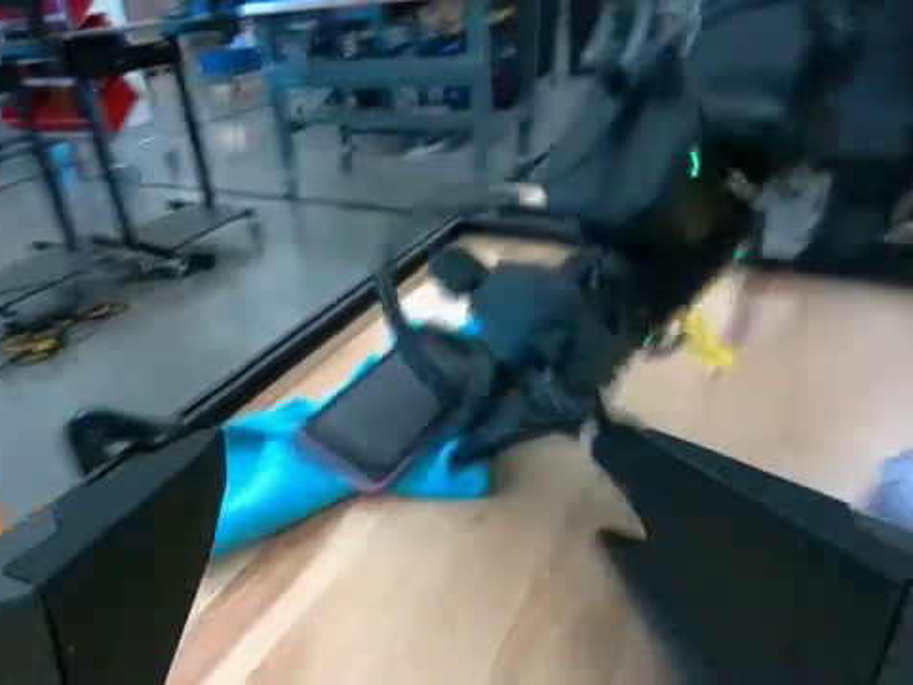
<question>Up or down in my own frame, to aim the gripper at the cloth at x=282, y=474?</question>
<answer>Down</answer>
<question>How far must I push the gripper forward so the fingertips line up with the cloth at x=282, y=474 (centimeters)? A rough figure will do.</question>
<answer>22 centimeters</answer>
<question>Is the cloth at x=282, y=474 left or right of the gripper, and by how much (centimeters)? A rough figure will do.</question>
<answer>Left: 6 centimeters</answer>
